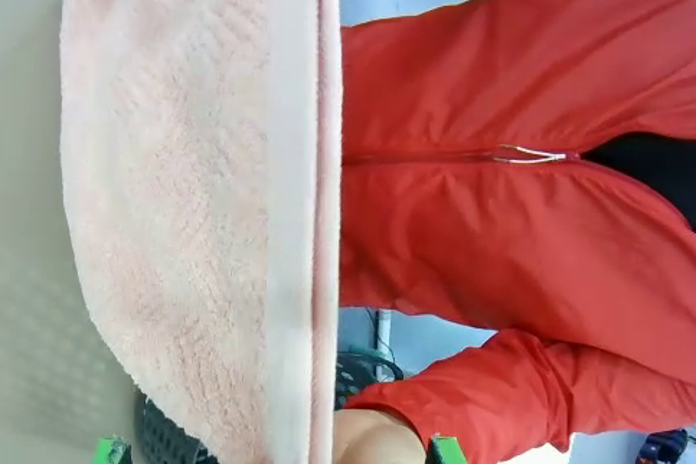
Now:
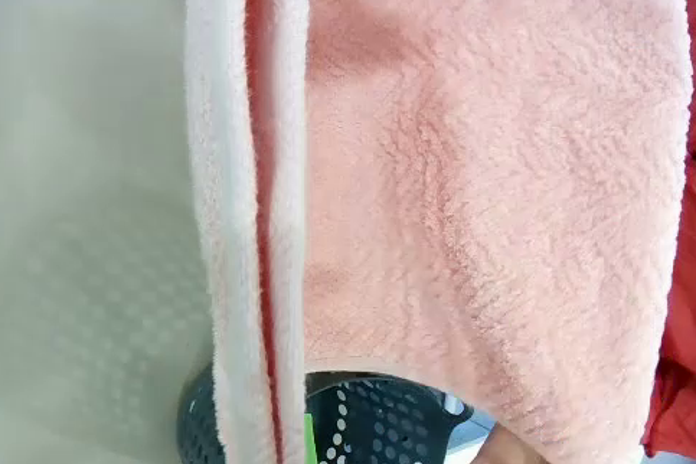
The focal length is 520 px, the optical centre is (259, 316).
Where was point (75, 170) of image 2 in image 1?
[30, 191]
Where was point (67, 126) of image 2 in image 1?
[21, 150]
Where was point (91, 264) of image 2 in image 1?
[46, 276]
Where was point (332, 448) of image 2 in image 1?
hidden
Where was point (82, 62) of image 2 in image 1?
[34, 92]
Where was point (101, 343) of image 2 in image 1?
[58, 349]
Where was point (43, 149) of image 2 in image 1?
[1, 171]
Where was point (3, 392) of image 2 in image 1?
out of view
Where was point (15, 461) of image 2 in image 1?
out of view
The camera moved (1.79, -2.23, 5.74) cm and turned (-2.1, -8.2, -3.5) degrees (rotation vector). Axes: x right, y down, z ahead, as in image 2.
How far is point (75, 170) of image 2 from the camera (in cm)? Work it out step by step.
Match in image 1: (30, 191)
Lens distortion: too large to triangulate
Estimated depth ≈ 46.2 cm
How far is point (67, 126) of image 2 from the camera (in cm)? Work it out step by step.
Match in image 1: (21, 150)
Lens distortion: too large to triangulate
Estimated depth ≈ 44.7 cm
